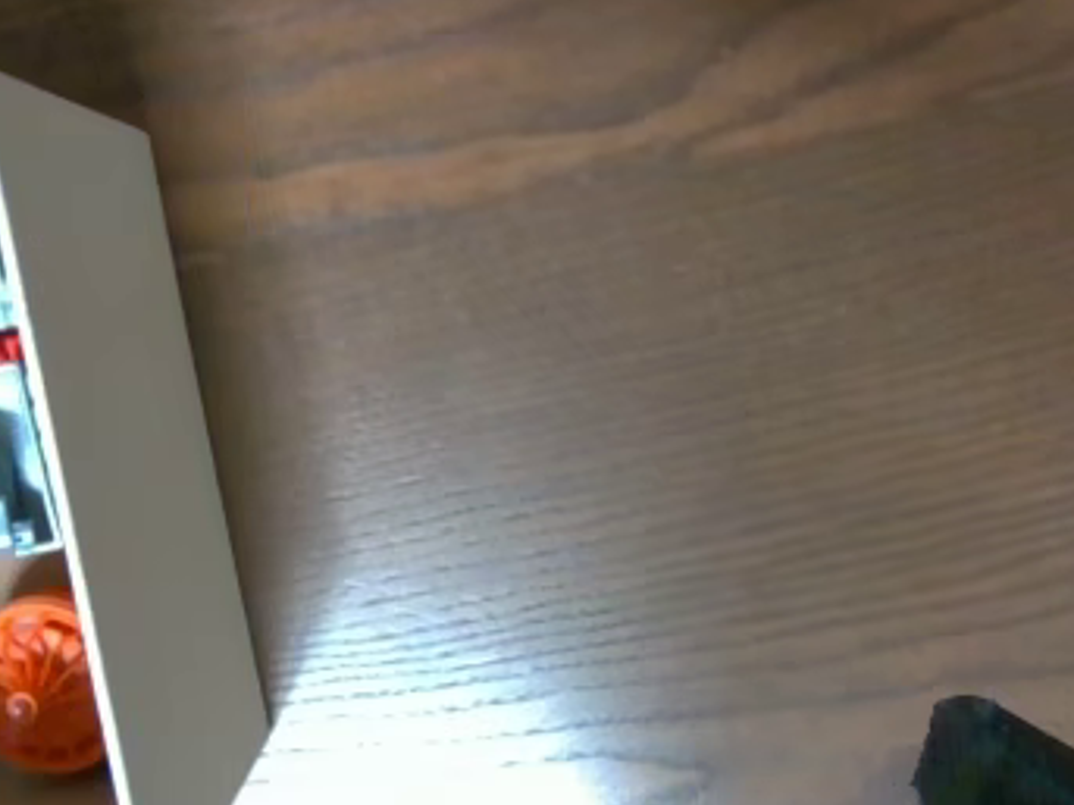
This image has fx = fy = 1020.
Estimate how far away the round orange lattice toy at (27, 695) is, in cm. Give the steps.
True size ≈ 4.7 cm
Edges: (10, 604), (42, 770)
Apparent size = √((42 - 10)² + (770 - 604)²) = 169 px
Distance from the camera = focal length · true size / apparent size = 1020 · 4.7 / 169 = 28.4 cm
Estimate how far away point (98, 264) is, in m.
0.24
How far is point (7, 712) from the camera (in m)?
0.28
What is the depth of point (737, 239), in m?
0.29
